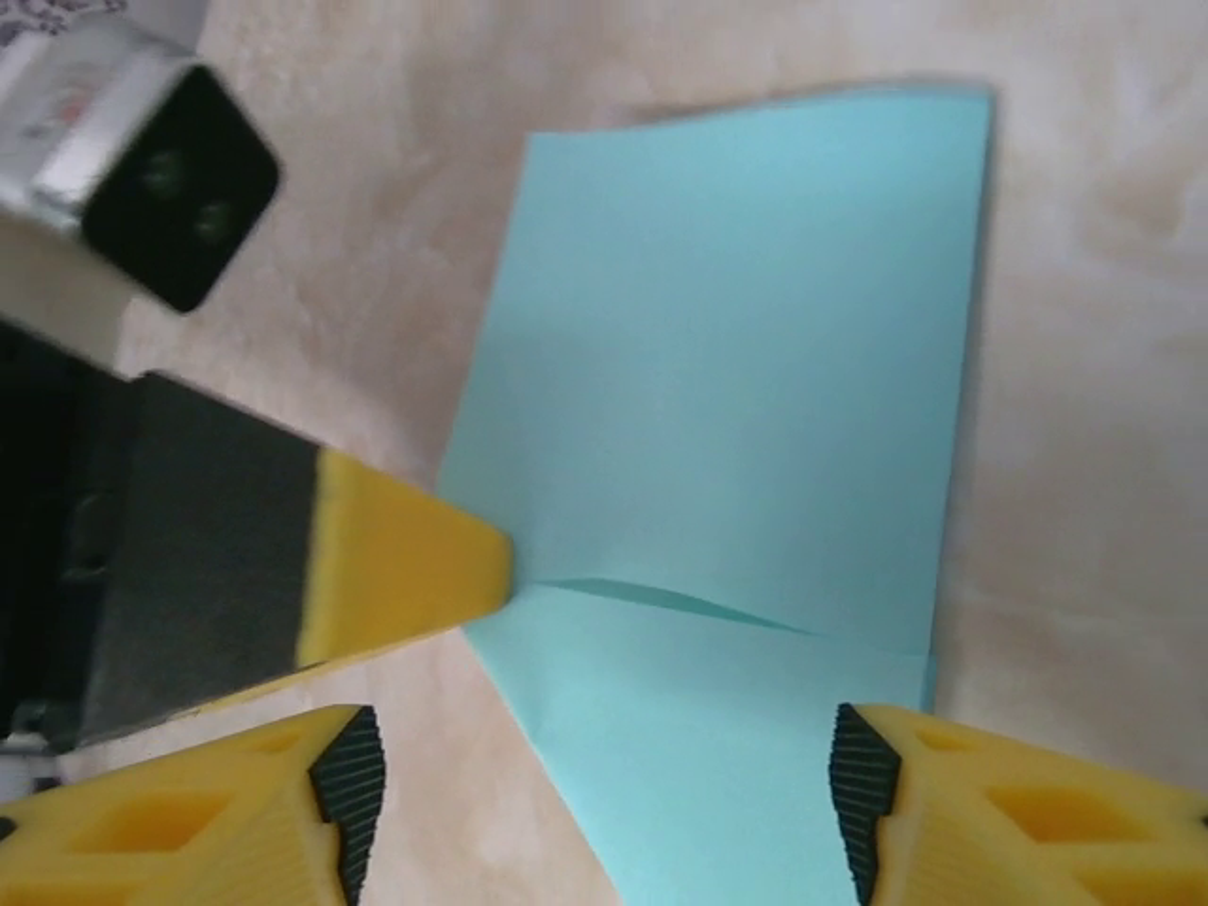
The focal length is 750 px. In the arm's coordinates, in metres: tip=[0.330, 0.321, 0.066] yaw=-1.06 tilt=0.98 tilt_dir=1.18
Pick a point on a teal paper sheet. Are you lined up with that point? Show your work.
Teal paper sheet: pixel (706, 425)
Spot straight below the gripper: (822, 715)
Error right in the picture ≈ -0.021 m
Error up in the picture ≈ 0.058 m
Picture right, in the arm's axes = (cos(yaw), sin(yaw)) = (cos(-1.06), sin(-1.06)) = (0.489, -0.872)
Picture up, in the arm's axes = (-sin(yaw), cos(yaw)) = (0.872, 0.489)
Move = error right * picture right + error up * picture up = -0.021 * (0.489, -0.872) + 0.058 * (0.872, 0.489) = (0.040, 0.047) m
New position = tip + move = (0.330, 0.321) + (0.040, 0.047) = (0.370, 0.368) m
Length of the move = sqrt(0.040^2 + 0.047^2) = 0.062 m
Lined up (within 0.02 m)? 0.062 >= 0.02, so no
